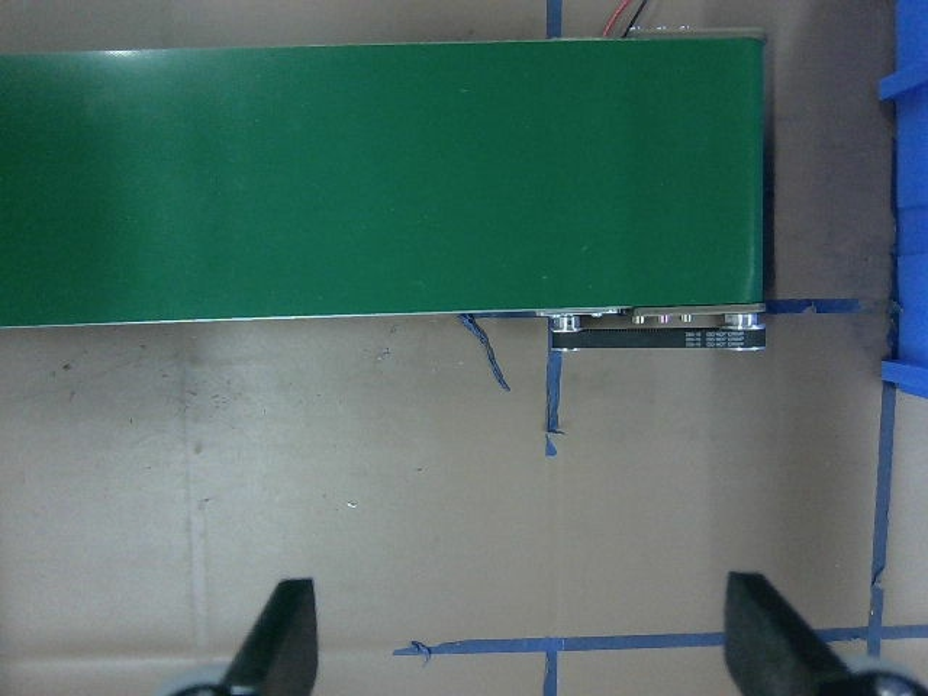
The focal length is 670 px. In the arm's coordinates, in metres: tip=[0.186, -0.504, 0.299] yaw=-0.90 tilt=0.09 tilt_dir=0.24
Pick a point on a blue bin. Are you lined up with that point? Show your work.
Blue bin: at (906, 86)
Spot straight below the gripper: (469, 420)
Error right in the image: about 0.278 m
Error up in the image: about 0.209 m
Image right, in the arm's axes = (cos(yaw), sin(yaw)) = (cos(-0.90), sin(-0.90)) = (0.622, -0.783)
Image up, in the arm's axes = (-sin(yaw), cos(yaw)) = (0.783, 0.622)
Move = error right * image right + error up * image up = 0.278 * (0.622, -0.783) + 0.209 * (0.783, 0.622) = (0.337, -0.088) m
Goal = tip + move = (0.186, -0.504) + (0.337, -0.088) = (0.523, -0.592) m
Length of the move = sqrt(0.337^2 + (-0.088)^2) = 0.348 m
Lined up (within 0.02 m)? 0.348 >= 0.02, so no
